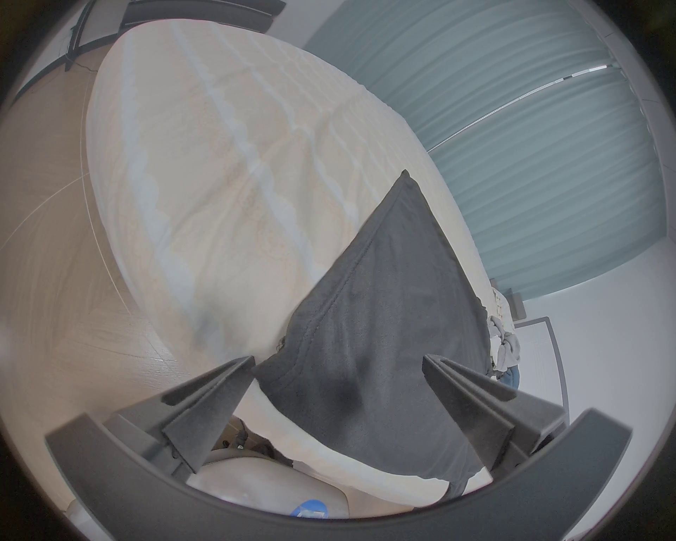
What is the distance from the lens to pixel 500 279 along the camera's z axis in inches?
55.12

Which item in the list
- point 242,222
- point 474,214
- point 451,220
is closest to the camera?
point 242,222

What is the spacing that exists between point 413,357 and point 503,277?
6.388ft

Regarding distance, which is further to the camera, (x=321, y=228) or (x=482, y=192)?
(x=482, y=192)

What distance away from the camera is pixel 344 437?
0.316 feet

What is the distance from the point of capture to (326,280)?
0.408 feet

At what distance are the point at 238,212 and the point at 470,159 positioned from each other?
1.657 meters

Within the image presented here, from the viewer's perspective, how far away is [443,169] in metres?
1.211

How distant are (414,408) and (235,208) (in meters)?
0.226

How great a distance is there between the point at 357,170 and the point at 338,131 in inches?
2.88

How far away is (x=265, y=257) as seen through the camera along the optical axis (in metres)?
0.101

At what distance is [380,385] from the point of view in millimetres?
128

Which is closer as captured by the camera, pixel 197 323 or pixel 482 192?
pixel 197 323

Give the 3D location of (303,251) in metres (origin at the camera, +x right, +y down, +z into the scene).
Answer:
(-0.022, -0.013, 0.119)

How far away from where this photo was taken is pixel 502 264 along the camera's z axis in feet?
4.325

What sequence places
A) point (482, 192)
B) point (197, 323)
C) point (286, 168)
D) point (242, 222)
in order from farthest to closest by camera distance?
point (482, 192) → point (286, 168) → point (242, 222) → point (197, 323)

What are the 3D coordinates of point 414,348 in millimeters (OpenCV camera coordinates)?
(79, 78, 169)

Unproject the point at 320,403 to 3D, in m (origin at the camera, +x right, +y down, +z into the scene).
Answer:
(-0.010, 0.080, 0.095)

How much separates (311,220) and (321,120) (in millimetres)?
166

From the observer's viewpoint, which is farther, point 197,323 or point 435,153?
point 435,153

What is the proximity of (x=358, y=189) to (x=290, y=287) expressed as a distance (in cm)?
14.6

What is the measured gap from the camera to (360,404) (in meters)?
0.112

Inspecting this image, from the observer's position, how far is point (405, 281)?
19.1 centimetres
